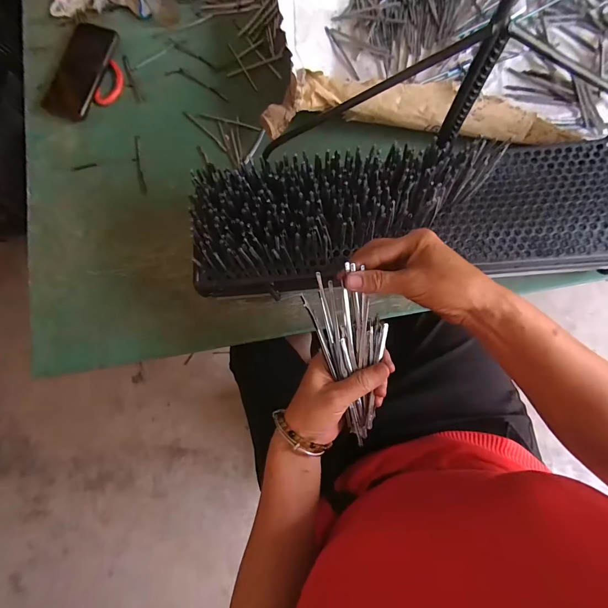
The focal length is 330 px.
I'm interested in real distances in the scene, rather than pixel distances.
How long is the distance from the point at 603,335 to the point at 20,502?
1954mm

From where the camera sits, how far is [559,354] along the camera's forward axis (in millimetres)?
265

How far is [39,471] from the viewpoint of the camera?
102.8 centimetres

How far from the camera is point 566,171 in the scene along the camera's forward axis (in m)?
0.382

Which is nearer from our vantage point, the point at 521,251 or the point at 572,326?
the point at 521,251

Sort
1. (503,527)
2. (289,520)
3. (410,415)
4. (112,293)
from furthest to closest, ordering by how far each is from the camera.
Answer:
(112,293), (410,415), (289,520), (503,527)

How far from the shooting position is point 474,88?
0.305 m

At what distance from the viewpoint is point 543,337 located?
0.266m

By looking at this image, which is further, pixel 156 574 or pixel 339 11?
pixel 156 574

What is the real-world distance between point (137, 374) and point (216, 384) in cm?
26.7

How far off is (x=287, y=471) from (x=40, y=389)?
3.498ft

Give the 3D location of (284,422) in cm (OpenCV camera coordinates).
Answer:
(-2.0, 11.9, 32.7)

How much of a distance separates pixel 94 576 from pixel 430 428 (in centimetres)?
117.1

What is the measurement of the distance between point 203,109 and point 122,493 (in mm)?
1141

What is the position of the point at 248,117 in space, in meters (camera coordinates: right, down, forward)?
(-0.090, -0.299, 0.523)

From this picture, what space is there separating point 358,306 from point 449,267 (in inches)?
3.50

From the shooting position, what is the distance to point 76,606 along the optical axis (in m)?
1.021

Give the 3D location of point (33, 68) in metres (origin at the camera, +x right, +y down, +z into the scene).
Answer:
(-0.469, -0.410, 0.569)

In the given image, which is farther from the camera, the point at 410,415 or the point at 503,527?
the point at 410,415

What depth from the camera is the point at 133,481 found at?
3.474 ft

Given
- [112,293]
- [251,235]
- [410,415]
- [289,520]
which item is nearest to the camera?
[289,520]

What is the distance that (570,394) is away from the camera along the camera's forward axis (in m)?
0.271

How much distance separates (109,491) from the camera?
1032mm
